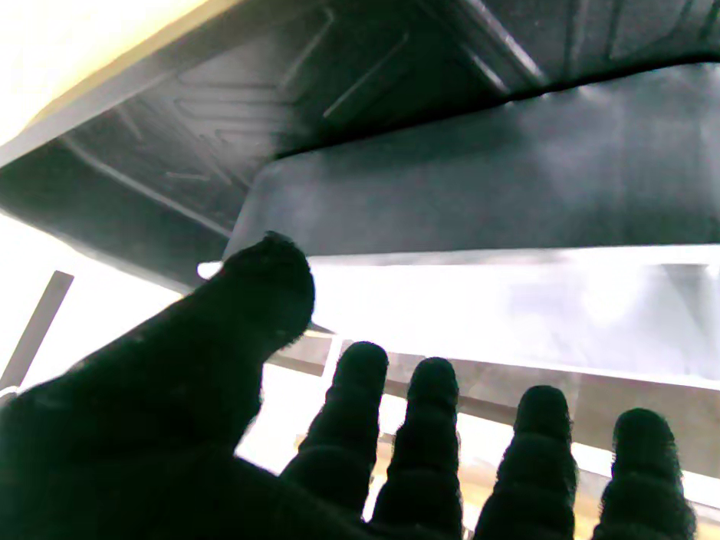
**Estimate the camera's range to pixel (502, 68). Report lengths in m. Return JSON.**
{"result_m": 0.138}

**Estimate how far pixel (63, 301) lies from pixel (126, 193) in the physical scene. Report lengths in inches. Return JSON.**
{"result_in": 39.9}

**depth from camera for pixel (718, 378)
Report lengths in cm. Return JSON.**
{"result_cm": 18.1}

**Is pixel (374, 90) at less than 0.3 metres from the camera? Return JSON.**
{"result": true}

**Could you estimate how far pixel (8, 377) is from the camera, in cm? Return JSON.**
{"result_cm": 100.5}

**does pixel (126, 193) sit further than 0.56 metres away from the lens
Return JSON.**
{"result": false}

